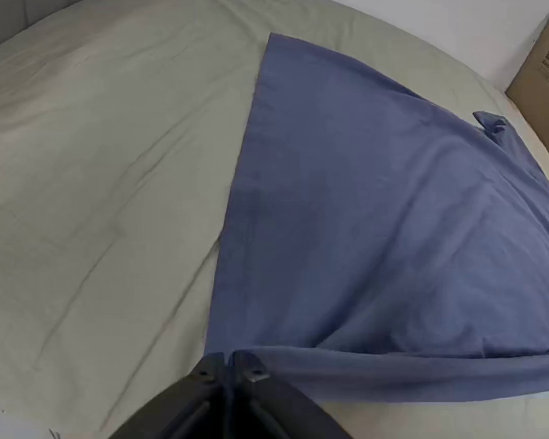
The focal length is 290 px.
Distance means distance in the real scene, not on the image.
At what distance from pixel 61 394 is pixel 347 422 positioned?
0.165m

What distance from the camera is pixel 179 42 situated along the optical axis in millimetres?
350

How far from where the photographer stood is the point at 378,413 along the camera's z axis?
0.155 m

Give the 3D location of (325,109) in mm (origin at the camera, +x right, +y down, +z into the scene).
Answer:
(59, -122, 312)

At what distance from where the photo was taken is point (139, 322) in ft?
0.476

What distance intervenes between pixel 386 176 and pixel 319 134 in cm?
7.6

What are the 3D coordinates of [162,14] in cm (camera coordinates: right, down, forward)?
(-18.4, -37.5, 41.9)

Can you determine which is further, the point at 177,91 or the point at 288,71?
the point at 288,71

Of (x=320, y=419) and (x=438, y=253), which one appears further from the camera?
(x=438, y=253)

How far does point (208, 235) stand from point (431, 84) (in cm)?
58.2

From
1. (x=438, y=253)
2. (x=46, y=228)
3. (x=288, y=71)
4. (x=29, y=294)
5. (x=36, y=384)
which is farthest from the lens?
(x=288, y=71)

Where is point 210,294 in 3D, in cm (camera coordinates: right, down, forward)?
(-3.7, 4.5, 16.7)

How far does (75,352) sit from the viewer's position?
0.124 metres

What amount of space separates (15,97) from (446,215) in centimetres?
47.1

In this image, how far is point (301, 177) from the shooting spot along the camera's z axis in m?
0.241

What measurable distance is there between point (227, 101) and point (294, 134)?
0.254 ft

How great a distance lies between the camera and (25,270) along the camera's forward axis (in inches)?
5.39

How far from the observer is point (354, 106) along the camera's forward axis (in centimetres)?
33.2

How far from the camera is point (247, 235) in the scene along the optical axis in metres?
0.196

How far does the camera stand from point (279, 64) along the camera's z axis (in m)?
0.356

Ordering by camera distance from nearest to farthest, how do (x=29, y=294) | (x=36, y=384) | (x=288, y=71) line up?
(x=36, y=384) → (x=29, y=294) → (x=288, y=71)

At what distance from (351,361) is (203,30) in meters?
0.473

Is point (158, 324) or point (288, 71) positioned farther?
point (288, 71)
